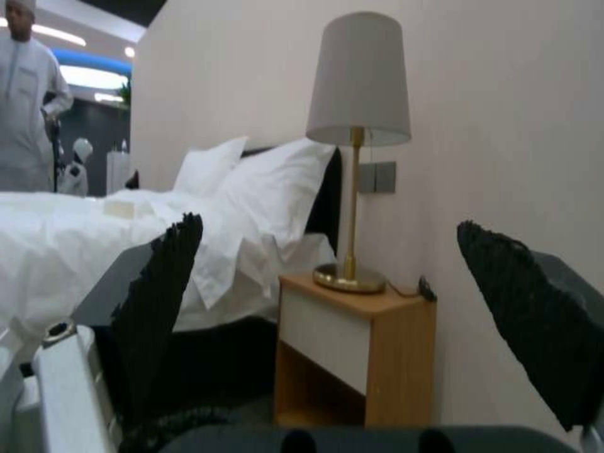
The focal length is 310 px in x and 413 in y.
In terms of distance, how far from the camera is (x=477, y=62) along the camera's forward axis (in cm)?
94.5

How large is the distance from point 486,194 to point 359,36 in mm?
516

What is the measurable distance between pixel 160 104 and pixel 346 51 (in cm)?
307.0

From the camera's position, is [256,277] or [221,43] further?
[221,43]

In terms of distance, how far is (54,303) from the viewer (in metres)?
0.659

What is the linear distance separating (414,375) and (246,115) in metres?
1.553

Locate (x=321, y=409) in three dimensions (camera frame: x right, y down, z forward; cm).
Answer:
(6.9, 48.6, 108.4)

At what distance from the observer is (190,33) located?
8.901 ft

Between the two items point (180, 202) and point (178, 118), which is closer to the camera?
point (180, 202)

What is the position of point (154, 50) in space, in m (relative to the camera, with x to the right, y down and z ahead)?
(-1.702, -1.532, 3.506)

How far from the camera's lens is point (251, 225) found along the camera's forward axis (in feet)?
3.263

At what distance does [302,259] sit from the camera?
1.204m

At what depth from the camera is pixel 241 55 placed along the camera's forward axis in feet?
6.696

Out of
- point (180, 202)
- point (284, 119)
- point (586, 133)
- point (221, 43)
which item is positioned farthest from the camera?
point (221, 43)

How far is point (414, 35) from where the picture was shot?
111.4 centimetres

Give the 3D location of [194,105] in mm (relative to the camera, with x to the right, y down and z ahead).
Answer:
(-921, -783, 2615)

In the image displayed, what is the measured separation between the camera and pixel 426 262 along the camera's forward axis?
3.450 feet

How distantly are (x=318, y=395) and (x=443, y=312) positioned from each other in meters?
0.496

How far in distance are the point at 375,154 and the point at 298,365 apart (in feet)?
2.216

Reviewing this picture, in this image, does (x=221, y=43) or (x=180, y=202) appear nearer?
(x=180, y=202)

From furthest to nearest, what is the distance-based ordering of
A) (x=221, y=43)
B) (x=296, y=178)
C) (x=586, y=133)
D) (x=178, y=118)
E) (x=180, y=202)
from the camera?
1. (x=178, y=118)
2. (x=221, y=43)
3. (x=296, y=178)
4. (x=180, y=202)
5. (x=586, y=133)

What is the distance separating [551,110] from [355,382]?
0.742m

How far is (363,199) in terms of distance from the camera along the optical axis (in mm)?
1268
